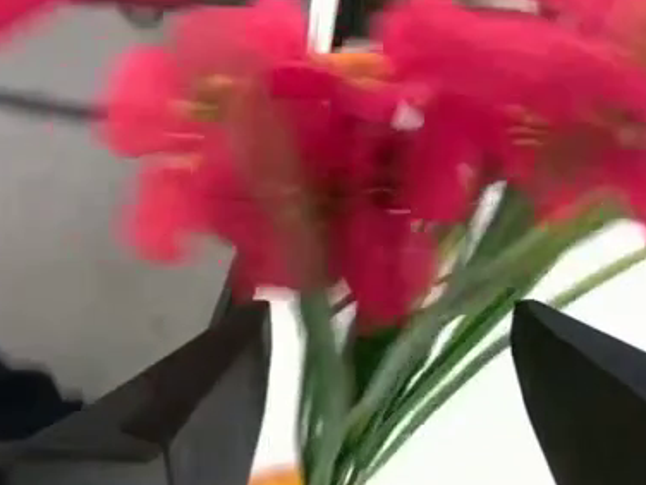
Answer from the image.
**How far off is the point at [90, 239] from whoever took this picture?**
146.5 centimeters

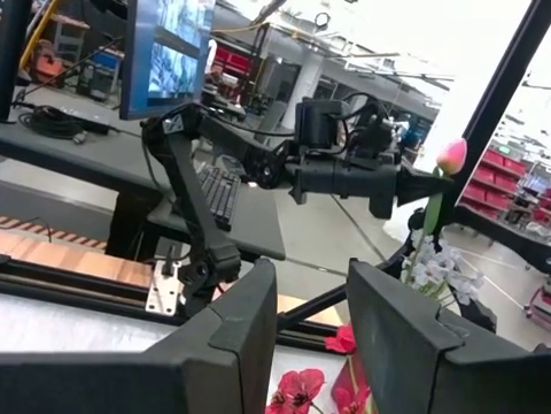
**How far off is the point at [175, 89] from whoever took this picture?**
110.1 centimeters

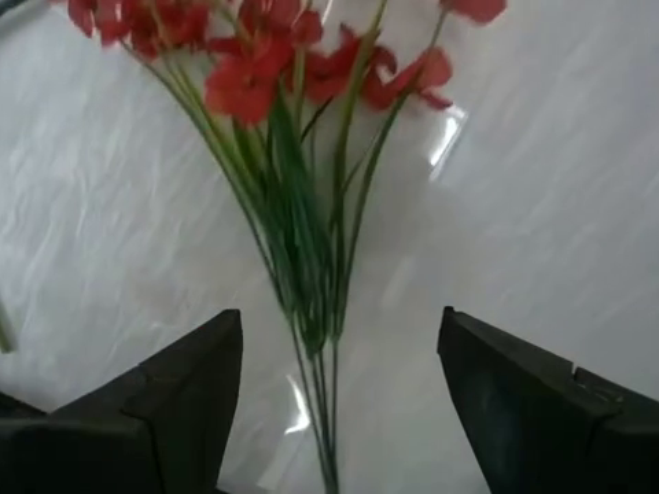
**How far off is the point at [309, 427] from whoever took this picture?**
24.2 centimeters

